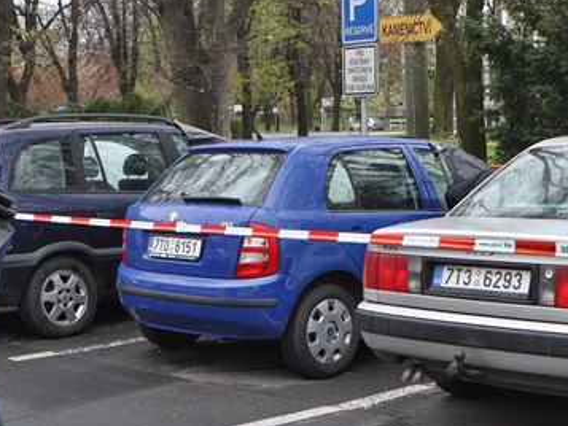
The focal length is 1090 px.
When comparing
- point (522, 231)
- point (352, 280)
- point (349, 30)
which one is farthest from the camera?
point (349, 30)

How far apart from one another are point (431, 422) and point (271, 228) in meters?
1.63

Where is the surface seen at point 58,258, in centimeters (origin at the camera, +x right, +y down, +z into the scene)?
(-185, 37, 882)

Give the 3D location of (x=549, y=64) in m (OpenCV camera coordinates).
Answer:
(3.96, -2.22, 16.52)

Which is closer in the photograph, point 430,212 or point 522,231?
point 522,231

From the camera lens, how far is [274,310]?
6.94 meters

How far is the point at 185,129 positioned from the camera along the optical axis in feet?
37.0

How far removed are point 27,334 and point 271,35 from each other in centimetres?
3735

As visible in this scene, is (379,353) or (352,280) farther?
(352,280)

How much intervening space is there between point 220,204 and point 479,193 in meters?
1.77

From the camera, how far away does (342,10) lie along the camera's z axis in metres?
10.9

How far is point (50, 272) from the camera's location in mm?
8764

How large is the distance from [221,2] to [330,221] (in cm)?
1237

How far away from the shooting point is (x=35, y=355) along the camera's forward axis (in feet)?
26.9

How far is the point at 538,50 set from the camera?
16.6 metres

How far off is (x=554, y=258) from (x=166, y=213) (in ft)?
10.2

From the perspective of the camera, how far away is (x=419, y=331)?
558 centimetres

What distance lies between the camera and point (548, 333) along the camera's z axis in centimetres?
511

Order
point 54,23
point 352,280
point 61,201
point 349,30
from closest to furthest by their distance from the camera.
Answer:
point 352,280, point 61,201, point 349,30, point 54,23

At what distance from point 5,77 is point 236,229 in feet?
55.9

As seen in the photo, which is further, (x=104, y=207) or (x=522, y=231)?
(x=104, y=207)

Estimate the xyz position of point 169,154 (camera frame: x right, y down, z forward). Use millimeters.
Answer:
(-1044, -530, 9902)

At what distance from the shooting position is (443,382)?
6.49 meters
